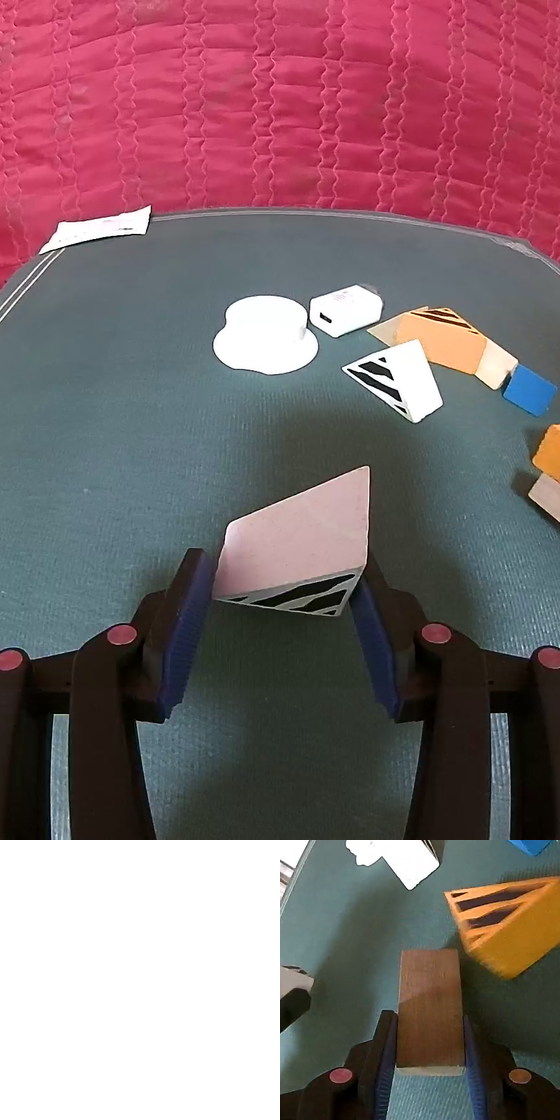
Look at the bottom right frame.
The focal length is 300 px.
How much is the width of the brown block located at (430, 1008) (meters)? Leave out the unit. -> 0.027
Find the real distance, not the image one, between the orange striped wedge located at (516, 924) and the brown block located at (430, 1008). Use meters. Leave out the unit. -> 0.049
